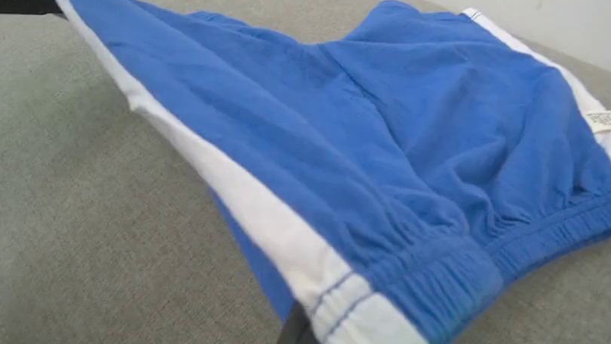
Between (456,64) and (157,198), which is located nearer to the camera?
(157,198)

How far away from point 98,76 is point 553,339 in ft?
1.152

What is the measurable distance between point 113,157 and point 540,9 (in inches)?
20.05

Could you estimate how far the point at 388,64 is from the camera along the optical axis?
0.883ft

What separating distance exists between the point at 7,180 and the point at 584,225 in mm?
339

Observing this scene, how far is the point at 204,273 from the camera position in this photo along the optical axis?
7.51 inches

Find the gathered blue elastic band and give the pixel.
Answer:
(531, 242)

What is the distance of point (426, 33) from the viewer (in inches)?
11.89

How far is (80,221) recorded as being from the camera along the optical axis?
0.225 meters

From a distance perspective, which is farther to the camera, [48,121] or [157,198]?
[48,121]

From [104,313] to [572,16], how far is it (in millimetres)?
554

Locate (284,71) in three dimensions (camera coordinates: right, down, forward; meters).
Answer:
(-0.014, -0.069, 0.263)

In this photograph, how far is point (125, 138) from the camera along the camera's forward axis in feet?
0.860

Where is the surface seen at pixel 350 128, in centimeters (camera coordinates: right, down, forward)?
(2.8, -2.6, 22.6)

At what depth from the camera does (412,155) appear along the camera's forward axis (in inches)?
8.24

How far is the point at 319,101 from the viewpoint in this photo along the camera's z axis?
0.814ft

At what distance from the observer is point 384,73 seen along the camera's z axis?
0.267 m

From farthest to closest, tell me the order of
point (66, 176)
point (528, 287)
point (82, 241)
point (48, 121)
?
point (48, 121) → point (66, 176) → point (82, 241) → point (528, 287)
